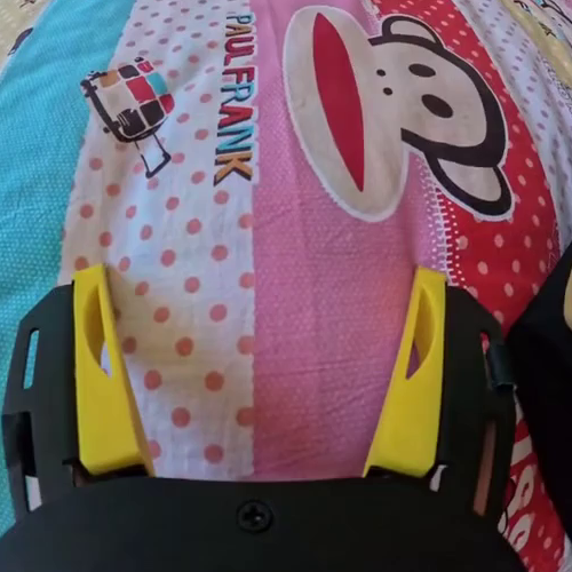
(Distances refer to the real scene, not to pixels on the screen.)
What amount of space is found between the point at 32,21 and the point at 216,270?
321 millimetres

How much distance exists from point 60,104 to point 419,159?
225 millimetres

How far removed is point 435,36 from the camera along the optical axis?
20.3 cm

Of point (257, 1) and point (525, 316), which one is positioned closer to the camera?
point (525, 316)

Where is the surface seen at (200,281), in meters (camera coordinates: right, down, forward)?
(-0.037, -0.002, 0.135)

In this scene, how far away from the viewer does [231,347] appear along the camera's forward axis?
5.09 inches

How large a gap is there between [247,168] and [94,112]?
10.7 centimetres

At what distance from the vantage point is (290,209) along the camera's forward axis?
148 mm

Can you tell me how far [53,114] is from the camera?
0.498 feet

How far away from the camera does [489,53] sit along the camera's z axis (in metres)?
0.208

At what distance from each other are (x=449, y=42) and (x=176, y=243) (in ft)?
0.876

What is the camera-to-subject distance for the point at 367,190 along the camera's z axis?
0.155 m

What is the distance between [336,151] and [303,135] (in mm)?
20

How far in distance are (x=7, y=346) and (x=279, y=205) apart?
152mm

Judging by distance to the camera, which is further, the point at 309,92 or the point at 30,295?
the point at 309,92

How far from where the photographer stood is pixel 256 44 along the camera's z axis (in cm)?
18.0

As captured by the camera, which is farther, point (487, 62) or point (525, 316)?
point (487, 62)

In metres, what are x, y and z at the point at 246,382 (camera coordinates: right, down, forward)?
(-0.015, 0.039, 0.126)

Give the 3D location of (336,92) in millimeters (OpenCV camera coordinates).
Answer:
(33, -115, 172)

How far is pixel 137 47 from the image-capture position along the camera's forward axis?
17.4cm

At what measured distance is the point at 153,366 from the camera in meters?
0.124
